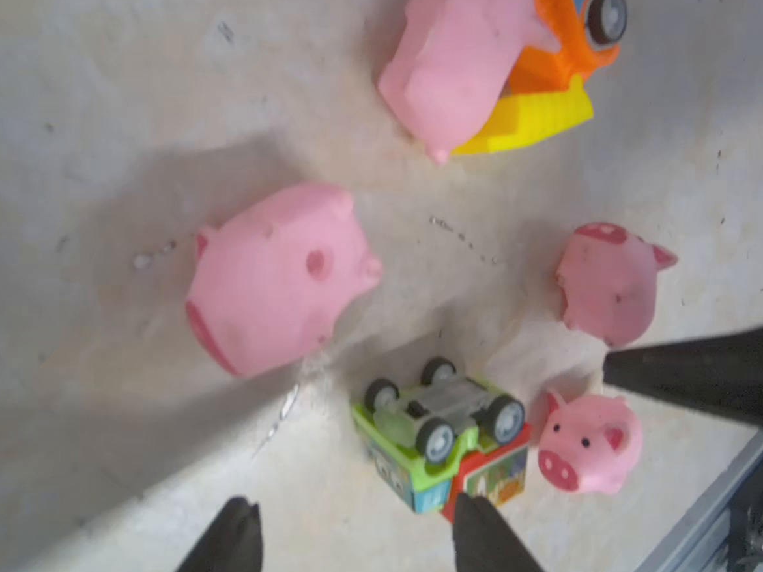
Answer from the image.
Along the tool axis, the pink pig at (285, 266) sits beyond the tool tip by 0.013 metres.
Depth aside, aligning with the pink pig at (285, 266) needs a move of 0.011 metres left and 0.047 metres up.
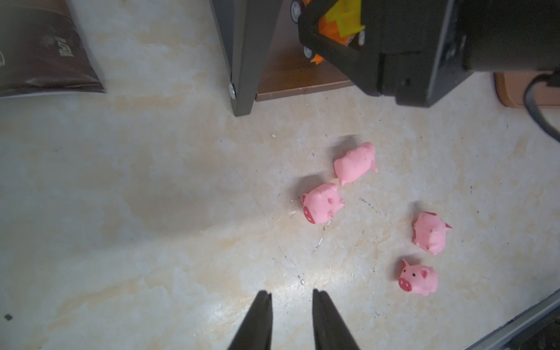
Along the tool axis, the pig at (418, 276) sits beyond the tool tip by 0.085 metres.
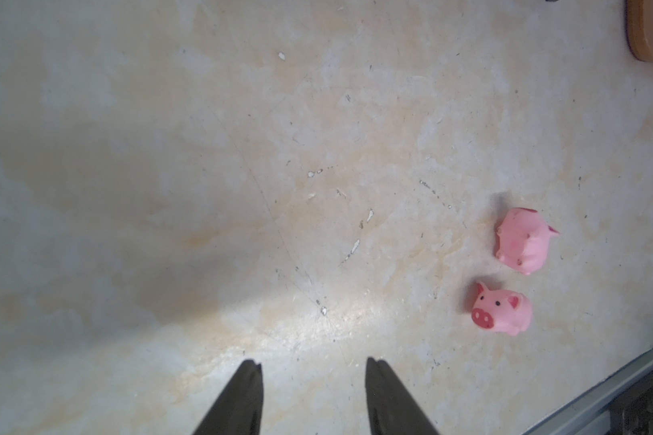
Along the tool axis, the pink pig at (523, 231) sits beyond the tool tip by 0.106 metres.
